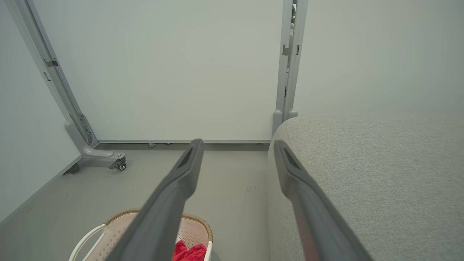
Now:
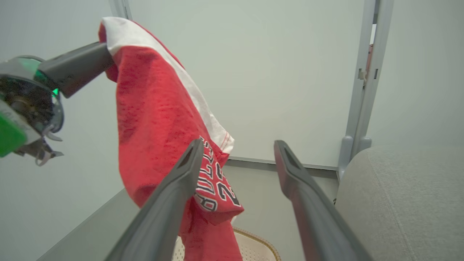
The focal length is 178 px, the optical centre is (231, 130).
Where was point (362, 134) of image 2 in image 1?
[289, 108]
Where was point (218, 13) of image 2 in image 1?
out of view
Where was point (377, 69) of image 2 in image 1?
[298, 45]
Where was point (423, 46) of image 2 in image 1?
[336, 23]
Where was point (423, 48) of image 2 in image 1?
[335, 25]
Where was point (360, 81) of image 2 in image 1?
[285, 57]
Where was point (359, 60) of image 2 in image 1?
[283, 37]
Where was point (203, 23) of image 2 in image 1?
out of view
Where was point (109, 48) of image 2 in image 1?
out of view
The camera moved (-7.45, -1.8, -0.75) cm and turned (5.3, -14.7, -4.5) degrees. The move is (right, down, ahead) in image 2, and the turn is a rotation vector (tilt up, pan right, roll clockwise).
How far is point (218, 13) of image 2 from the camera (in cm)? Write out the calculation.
Match in image 1: out of view, so can't triangulate
Depth ≈ 69.7 cm
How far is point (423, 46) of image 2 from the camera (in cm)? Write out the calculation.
Match in image 1: (336, 23)
Lens distortion: too large to triangulate
Depth ≈ 52.9 cm
